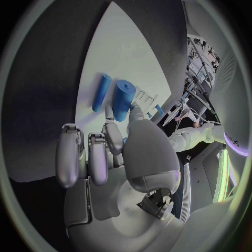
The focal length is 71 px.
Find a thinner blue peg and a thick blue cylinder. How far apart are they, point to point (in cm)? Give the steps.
Thinner blue peg: at (101, 92), depth: about 9.1 cm
Thick blue cylinder: at (123, 99), depth: about 10.2 cm
Gap across the image: about 3.2 cm
Depth gap = 10.2 - 9.1 = 1.1 cm
Total distance = sqrt(gap across the image^2 + depth gap^2) = sqrt(3.2^2 + 1.1^2) = 3.4 cm
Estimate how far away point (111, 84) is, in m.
0.11
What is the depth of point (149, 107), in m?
0.25
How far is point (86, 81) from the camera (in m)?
0.08
